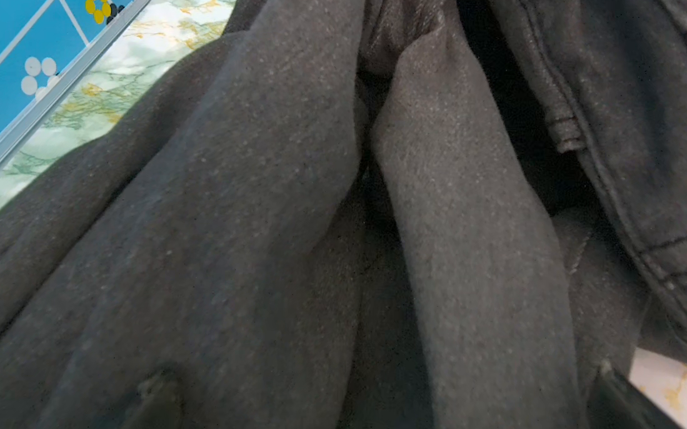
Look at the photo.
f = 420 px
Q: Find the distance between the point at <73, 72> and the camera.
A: Approximately 357 millimeters.
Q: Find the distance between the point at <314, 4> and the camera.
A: Approximately 91 millimeters.
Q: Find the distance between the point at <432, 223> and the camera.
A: Approximately 102 millimeters.
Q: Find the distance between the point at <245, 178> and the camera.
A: Approximately 94 millimeters.
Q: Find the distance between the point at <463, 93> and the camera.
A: Approximately 112 millimeters.
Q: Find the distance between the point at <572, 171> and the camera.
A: Approximately 133 millimeters.
